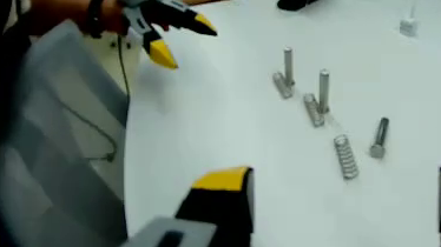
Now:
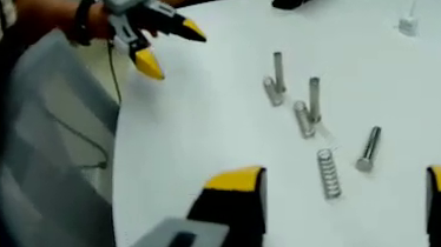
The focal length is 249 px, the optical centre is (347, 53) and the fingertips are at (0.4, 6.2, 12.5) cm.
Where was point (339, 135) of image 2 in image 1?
[346, 126]
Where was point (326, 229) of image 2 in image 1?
[340, 211]
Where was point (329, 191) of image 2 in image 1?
[346, 173]
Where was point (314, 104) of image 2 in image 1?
[323, 96]
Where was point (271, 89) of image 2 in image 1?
[281, 83]
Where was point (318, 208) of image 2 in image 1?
[332, 191]
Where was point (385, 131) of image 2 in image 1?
[392, 122]
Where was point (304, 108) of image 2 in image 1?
[314, 100]
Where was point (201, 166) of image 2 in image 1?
[208, 157]
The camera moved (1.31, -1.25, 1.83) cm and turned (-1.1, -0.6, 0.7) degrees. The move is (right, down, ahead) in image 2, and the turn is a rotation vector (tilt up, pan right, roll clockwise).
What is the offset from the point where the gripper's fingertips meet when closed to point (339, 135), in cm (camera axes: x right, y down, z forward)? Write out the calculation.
In image 1: (346, 126)
Lens distortion: too large to triangulate
Estimated depth ≈ 26.9 cm
Right of the camera ≈ -0.9 cm
Down from the camera ≈ 9.4 cm
From the fingertips = (right, down, depth) - fingertips = (-0.9, 9.4, 26.9) - (0.4, 6.2, 12.5) = (-1.3, 3.2, 14.4) cm
Between the fingers? no
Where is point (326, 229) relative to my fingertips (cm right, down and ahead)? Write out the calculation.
In image 1: (340, 211)
Lens distortion: too large to triangulate
Estimated depth ≈ 16.5 cm
Right of the camera ≈ -1.7 cm
Down from the camera ≈ 14.5 cm
From the fingertips = (right, down, depth) - fingertips = (-1.7, 14.5, 16.5) - (0.4, 6.2, 12.5) = (-2.1, 8.3, 4.0) cm
Between the fingers? no
